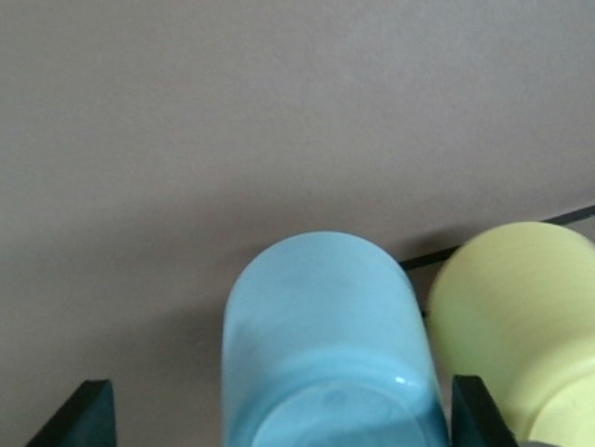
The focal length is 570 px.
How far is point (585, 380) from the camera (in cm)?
14.9
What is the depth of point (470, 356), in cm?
18.0
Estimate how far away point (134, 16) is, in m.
0.287
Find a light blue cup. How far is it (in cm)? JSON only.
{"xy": [335, 434], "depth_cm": 14.5}
